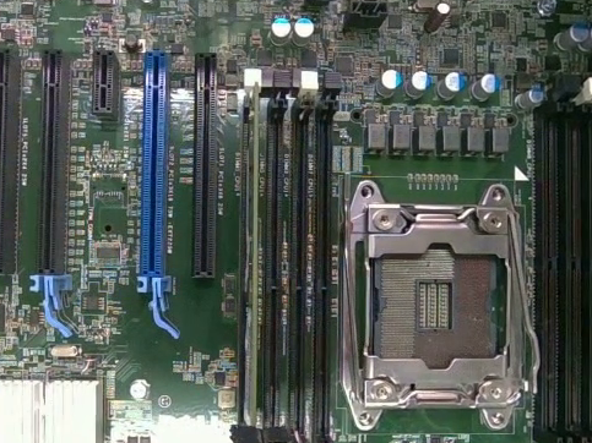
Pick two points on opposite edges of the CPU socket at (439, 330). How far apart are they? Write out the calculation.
Actual span ≈ 8.3 cm
Edge pixels: (439, 406), (440, 205)
Apparent span = √((440 − 439)² + (406 − 205)²) = 201 px
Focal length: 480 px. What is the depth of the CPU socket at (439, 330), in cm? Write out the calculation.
Depth = focal length × actual span ÷ apparent span = 480 × 8.3 ÷ 201 = 19.8 cm
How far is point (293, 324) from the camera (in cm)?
19.9
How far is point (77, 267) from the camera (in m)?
0.199
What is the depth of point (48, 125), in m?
0.198
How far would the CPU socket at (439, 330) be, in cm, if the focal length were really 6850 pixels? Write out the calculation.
Depth = focal length × actual span ÷ apparent span = 6850 × 8.3 ÷ 201 = 282.9 cm
